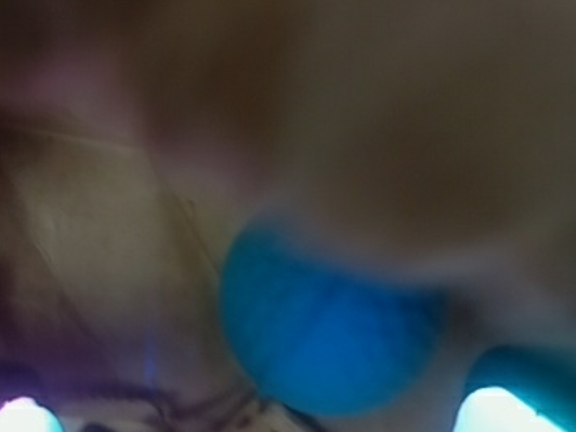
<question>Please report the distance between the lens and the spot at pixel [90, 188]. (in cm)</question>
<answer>10.8 centimetres.</answer>
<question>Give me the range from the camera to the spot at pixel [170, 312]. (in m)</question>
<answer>0.109 metres.</answer>
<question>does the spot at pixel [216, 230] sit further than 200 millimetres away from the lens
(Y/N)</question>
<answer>N.</answer>
